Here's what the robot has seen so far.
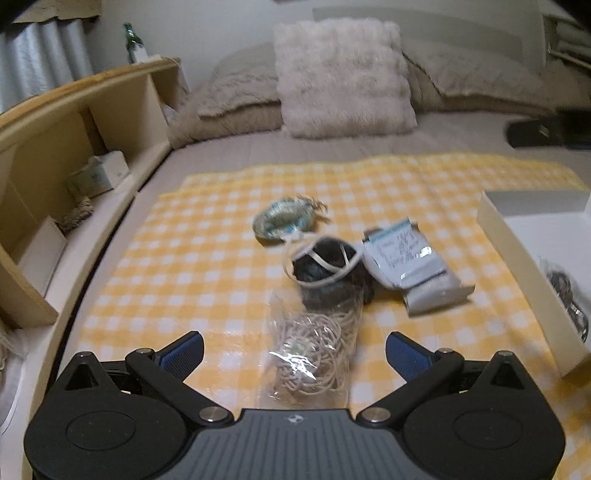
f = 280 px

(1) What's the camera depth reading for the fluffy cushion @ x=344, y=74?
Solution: approximately 0.541 m
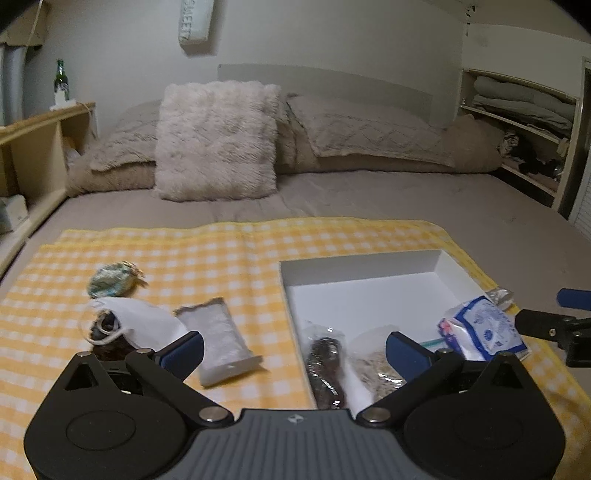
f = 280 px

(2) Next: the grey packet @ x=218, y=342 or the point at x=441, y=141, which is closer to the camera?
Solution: the grey packet @ x=218, y=342
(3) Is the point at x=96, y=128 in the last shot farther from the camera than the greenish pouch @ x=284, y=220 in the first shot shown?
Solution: yep
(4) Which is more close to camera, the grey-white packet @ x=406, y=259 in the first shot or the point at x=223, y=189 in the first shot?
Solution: the grey-white packet @ x=406, y=259 in the first shot
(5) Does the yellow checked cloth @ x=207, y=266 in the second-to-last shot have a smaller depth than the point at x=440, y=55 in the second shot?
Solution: yep
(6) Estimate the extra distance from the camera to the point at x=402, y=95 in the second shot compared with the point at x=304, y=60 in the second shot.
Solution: approximately 0.207 m
